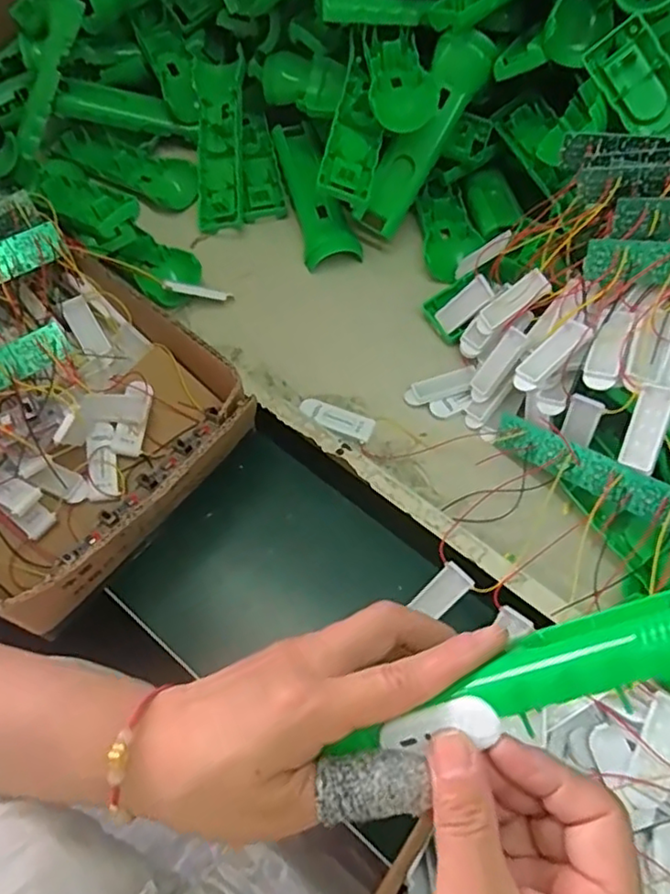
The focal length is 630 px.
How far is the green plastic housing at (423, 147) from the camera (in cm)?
48.6
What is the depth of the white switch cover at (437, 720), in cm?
23.0
